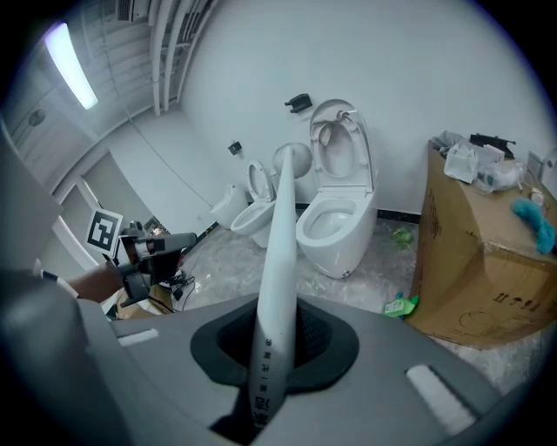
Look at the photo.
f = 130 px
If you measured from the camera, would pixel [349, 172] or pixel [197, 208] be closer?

Pixel [349, 172] is the nearer one.

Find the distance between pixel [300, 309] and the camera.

Roughly 7 cm from the viewpoint.

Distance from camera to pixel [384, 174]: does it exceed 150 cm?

No.

